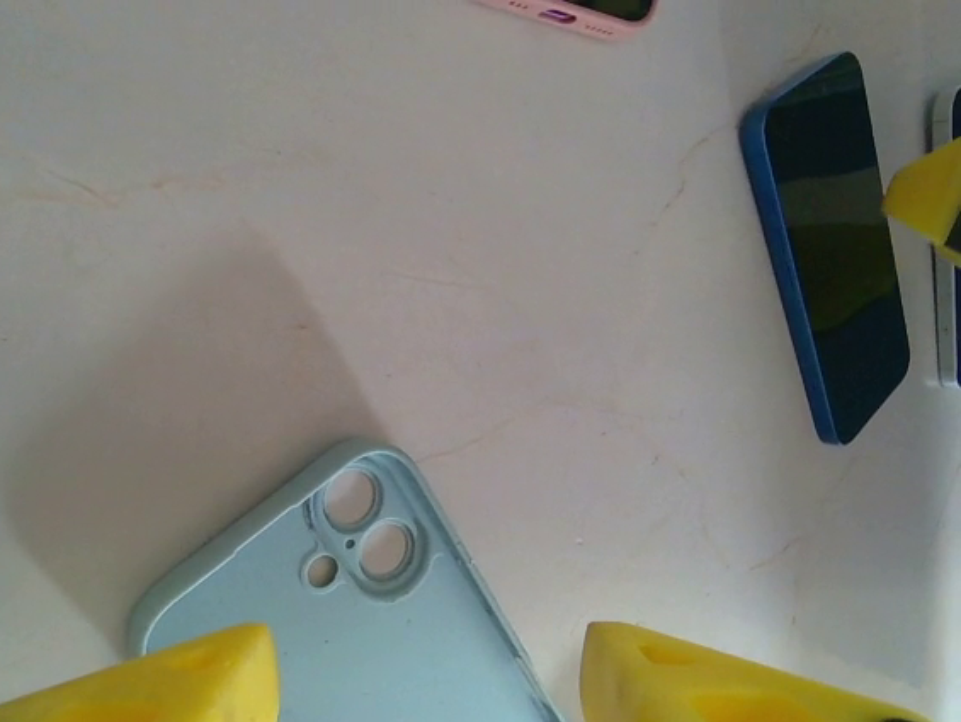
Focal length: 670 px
(1) The pale-blue case at 368,654: how far in front of the fingers, along the direction the hand points?
Solution: approximately 5.9 centimeters
(2) Based on this wrist cam shot, is the pale-blue case at 368,654 left of where the TCP is now? Yes or no?
Solution: yes
